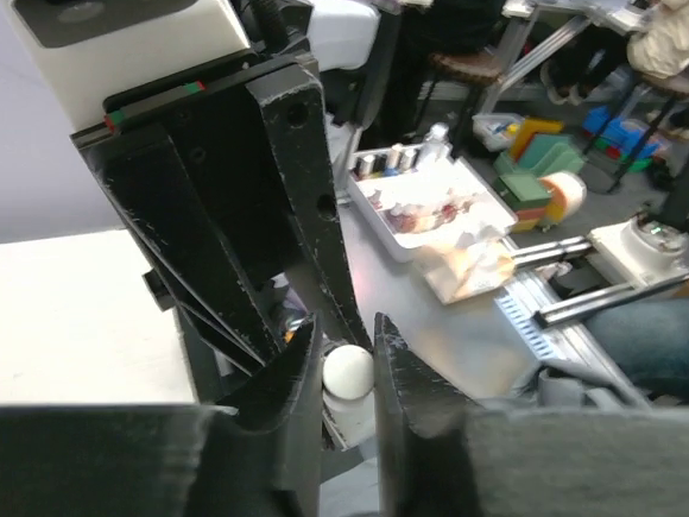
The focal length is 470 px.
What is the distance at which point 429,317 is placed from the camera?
2.384 ft

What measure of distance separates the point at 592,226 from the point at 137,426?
272.9 cm

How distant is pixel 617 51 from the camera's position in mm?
2590

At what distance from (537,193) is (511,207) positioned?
149mm

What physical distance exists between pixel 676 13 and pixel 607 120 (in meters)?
0.852

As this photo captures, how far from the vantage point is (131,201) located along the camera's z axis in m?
0.132

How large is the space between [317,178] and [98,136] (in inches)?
2.60

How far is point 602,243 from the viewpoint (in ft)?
2.881

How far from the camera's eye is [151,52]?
13.7 cm

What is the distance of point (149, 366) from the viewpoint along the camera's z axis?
1.892 ft

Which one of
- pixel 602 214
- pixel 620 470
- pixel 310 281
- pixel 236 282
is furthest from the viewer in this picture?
pixel 602 214

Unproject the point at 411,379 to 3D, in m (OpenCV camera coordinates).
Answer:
(0.013, 0.024, 0.091)

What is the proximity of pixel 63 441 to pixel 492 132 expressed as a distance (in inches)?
109.18

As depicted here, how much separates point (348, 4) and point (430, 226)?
1.586ft

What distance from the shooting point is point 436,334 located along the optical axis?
2.319ft

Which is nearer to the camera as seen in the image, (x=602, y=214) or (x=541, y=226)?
(x=541, y=226)

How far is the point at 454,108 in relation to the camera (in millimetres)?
2736

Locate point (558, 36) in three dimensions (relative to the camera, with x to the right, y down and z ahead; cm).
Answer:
(117.1, -121.3, 252.0)

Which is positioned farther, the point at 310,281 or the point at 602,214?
the point at 602,214

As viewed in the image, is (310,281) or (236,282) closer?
(236,282)

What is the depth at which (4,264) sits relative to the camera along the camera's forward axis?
2.074 ft

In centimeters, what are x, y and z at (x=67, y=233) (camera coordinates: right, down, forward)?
(-43.5, -3.9, 73.8)

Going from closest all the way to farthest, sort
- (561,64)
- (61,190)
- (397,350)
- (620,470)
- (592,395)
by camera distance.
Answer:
(620,470) < (397,350) < (592,395) < (61,190) < (561,64)
